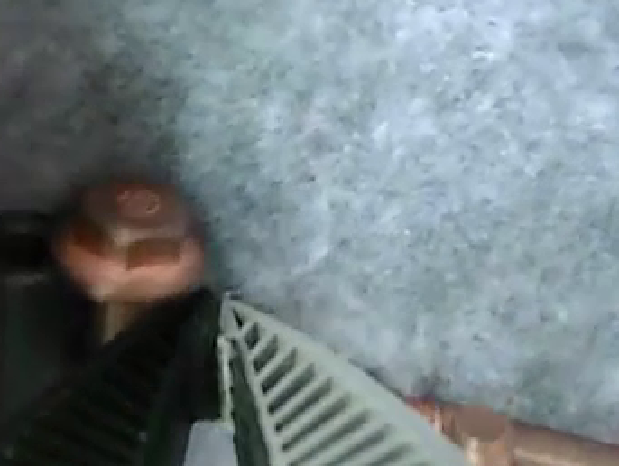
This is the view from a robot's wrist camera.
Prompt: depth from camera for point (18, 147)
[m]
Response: Close to 0.109m.

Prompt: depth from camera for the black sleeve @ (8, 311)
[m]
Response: Close to 0.105m.

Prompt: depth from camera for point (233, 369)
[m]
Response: Close to 0.117m.

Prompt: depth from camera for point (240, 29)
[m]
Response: Close to 0.103m.

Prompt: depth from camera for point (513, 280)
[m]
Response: Close to 0.126m.

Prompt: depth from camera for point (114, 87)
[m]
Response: Close to 0.106m.

